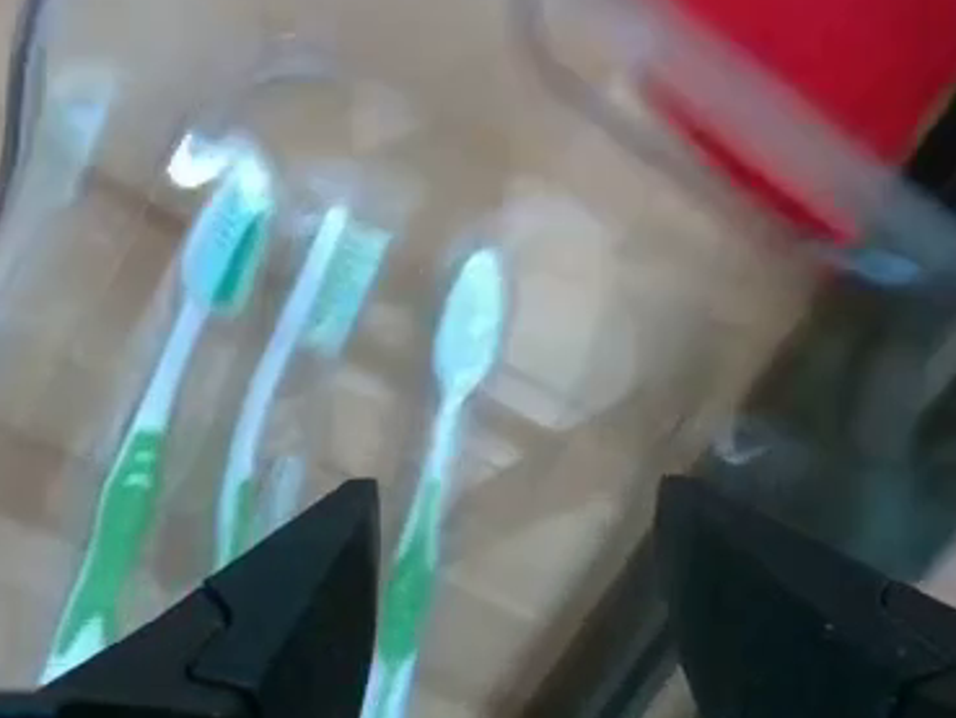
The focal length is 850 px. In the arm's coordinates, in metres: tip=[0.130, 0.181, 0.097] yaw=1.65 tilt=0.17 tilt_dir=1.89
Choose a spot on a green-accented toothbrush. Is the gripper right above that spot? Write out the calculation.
Green-accented toothbrush: at (348, 244)
Going straight down, the gripper lands at: (435, 324)
Offset right in the image: about -0.020 m
Offset up in the image: about 0.019 m
Image right, in the arm's axes = (cos(yaw), sin(yaw)) = (cos(1.65), sin(1.65)) = (-0.079, 0.997)
Image up, in the arm's axes = (-sin(yaw), cos(yaw)) = (-0.997, -0.079)
Move = offset right * image right + offset up * image up = -0.020 * (-0.079, 0.997) + 0.019 * (-0.997, -0.079) = (-0.017, -0.021) m
New position = tip + move = (0.130, 0.181) + (-0.017, -0.021) = (0.113, 0.160) m
Length of the move = sqrt((-0.017)^2 + (-0.021)^2) = 0.027 m
Lined up (within 0.02 m)? 0.027 >= 0.02, so no
